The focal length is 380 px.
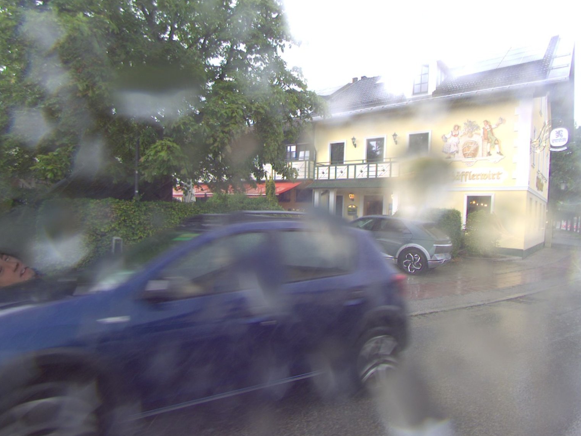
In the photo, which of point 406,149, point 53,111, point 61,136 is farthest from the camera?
point 406,149

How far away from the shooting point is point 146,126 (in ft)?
25.6

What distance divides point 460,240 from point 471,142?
181 inches

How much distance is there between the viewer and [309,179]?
23533 mm

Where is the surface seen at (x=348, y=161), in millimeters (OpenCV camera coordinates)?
(2979, -2779, 19463)

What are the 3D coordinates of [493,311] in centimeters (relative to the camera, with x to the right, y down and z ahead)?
(875, 387, 1654)

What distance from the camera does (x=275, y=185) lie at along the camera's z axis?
22512 millimetres

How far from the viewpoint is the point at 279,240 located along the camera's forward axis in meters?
3.12

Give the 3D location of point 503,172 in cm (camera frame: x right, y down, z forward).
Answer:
(916, -187, 1660)

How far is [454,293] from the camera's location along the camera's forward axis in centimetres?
860

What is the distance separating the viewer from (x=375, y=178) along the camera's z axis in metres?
18.6

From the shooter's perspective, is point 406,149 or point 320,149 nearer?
point 406,149

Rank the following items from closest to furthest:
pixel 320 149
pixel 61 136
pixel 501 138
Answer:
pixel 61 136
pixel 501 138
pixel 320 149

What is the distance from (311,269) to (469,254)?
1360 cm

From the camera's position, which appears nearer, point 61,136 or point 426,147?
point 61,136

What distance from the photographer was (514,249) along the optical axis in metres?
16.4

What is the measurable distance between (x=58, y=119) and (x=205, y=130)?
3084mm

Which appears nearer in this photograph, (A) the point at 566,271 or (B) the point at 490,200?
(A) the point at 566,271

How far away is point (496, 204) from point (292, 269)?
16.1m

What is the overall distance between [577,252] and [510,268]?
6.36 meters

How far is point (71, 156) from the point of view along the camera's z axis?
282 inches

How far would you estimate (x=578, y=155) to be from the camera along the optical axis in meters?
28.2

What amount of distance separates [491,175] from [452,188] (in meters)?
1.66
